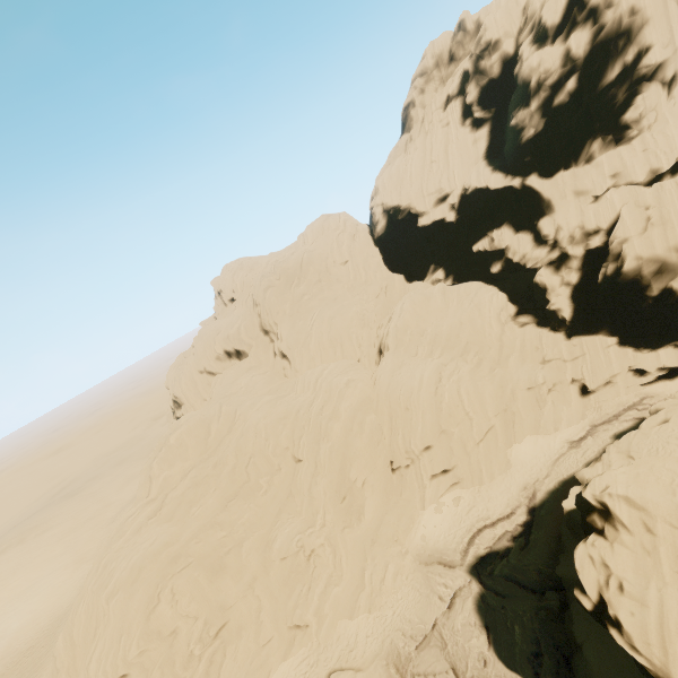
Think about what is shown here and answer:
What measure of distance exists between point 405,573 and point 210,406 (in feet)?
84.6

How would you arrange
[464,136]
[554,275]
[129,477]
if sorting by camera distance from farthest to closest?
1. [129,477]
2. [464,136]
3. [554,275]

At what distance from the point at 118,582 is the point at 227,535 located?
24.9ft

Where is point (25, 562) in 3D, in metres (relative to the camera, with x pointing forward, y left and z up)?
(47.86, 41.75, -29.69)

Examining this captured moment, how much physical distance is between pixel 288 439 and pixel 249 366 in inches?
666

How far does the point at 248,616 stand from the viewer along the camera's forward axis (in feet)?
86.3

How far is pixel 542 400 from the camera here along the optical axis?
34.7 m

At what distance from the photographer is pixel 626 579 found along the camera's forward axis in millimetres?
13282

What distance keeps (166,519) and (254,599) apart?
369 inches

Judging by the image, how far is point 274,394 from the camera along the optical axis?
39.1 metres

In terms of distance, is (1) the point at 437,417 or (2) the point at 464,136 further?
(2) the point at 464,136

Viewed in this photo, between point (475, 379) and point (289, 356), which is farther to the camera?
point (289, 356)

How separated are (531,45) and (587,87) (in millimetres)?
7228

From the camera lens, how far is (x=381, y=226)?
51.5 meters

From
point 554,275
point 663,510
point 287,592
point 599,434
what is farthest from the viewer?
point 554,275

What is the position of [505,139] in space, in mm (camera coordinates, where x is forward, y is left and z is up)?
(38202, -17548, 21024)

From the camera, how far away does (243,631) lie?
25963 millimetres

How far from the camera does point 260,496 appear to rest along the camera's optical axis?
102 ft

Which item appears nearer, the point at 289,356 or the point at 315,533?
the point at 315,533

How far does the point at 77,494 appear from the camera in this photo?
67877mm

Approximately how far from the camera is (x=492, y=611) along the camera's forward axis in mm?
22882

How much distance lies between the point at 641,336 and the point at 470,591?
27603mm

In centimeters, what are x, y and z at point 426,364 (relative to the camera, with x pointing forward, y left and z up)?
(3503, -846, -245)
